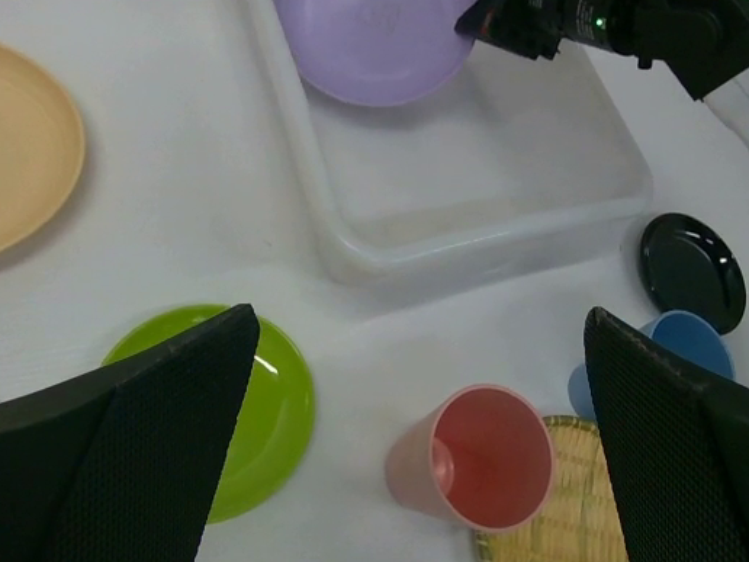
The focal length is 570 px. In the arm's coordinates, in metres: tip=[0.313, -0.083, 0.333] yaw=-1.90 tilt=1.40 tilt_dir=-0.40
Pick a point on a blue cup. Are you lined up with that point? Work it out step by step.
Blue cup: at (680, 331)
Spot straight below the gripper: (267, 467)
Gap right in the image ≈ 0.307 m
Gap up in the image ≈ 0.112 m
Image right, in the arm's axes = (cos(yaw), sin(yaw)) = (cos(-1.90), sin(-1.90)) = (-0.323, -0.946)
Image up, in the arm's axes = (-sin(yaw), cos(yaw)) = (0.946, -0.323)
Move = gap right × image right + gap up × image up = 0.307 × (-0.323, -0.946) + 0.112 × (0.946, -0.323) = (0.007, -0.327) m
New position = tip + move = (0.313, -0.083) + (0.007, -0.327) = (0.320, -0.410) m
Distance to move = √(0.007² + (-0.327)²) = 0.327 m
Lined up (within 0.02 m)? 0.327 ≥ 0.02, so no
